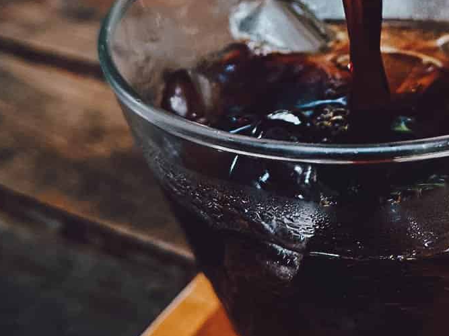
What depth does the camera see the ice cube at (277,21) at?
25.5 cm

How much distance lies between the point at (325,250) and the ice cube at (277,21), point to point?
6.6 cm

Which of the point at (313,296) or the point at (0,246) is the shorter distance from the camera?
the point at (313,296)

From where this photo was taken, how far away is the glass rim at (383,148)?
18.6 cm

